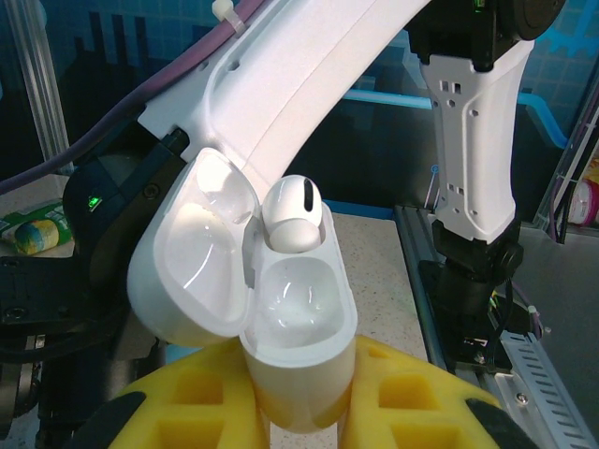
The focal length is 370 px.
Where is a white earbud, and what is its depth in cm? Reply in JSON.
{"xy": [292, 206], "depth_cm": 8.3}
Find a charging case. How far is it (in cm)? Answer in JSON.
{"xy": [209, 282], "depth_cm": 6.2}
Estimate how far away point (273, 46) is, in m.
0.149
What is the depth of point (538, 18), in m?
0.216
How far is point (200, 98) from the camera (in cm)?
14.4
